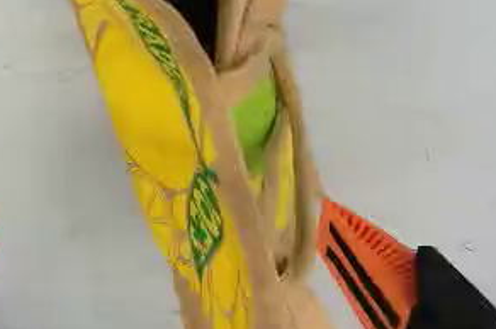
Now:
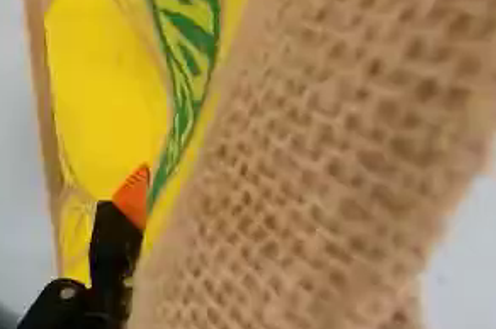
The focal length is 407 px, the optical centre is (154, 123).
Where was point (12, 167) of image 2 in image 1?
[38, 226]
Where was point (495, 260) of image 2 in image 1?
out of view
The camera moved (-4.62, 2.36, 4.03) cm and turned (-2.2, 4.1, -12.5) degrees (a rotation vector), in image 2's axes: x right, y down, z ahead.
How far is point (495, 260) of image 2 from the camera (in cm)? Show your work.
In image 1: out of view, so can't triangulate
Estimated depth ≈ 54.8 cm
